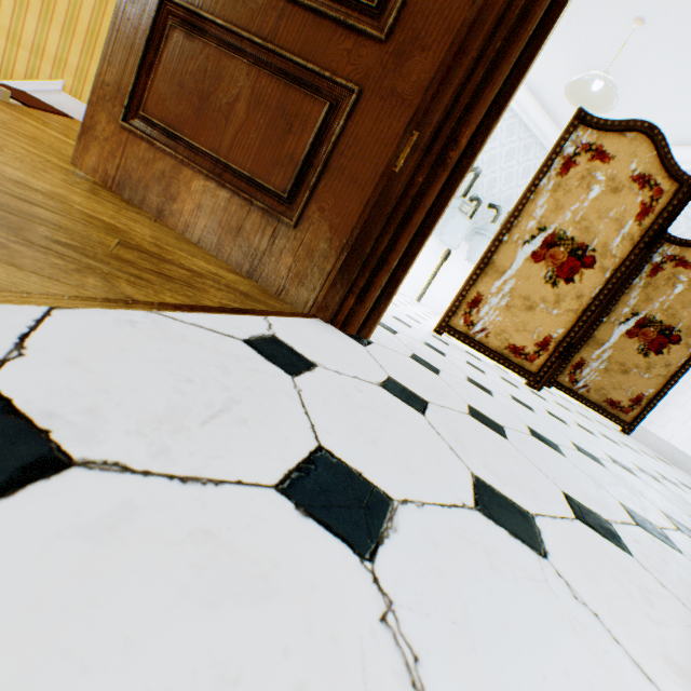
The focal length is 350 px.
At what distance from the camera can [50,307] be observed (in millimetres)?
520

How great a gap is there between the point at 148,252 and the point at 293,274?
18.0 inches

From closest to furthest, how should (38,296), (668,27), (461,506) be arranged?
(38,296) → (461,506) → (668,27)

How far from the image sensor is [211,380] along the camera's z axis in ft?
1.86

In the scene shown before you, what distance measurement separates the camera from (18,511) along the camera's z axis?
271mm

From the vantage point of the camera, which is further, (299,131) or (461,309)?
(461,309)

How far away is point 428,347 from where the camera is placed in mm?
2055

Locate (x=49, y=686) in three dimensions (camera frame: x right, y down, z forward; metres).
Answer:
(-0.17, 0.20, 0.20)

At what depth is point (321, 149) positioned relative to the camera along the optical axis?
3.84 feet

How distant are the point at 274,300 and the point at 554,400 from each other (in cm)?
292

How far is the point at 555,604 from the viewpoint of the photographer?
514 millimetres

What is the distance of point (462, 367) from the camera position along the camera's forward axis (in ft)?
6.70

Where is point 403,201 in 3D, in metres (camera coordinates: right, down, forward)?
(0.20, -0.49, 1.18)

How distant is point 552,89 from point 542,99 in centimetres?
30

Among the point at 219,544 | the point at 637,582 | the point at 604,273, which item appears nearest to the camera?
the point at 219,544

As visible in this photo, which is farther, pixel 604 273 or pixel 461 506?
pixel 604 273

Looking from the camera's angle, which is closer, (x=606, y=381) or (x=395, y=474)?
(x=395, y=474)

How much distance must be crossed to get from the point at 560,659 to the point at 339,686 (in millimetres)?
325

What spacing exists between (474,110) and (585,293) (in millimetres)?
2230

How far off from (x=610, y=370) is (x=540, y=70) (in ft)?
12.3

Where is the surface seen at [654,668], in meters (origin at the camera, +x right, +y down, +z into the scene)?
(0.45, 0.47, 0.50)

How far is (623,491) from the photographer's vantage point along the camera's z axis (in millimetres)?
1362

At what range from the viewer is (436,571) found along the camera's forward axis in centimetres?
45
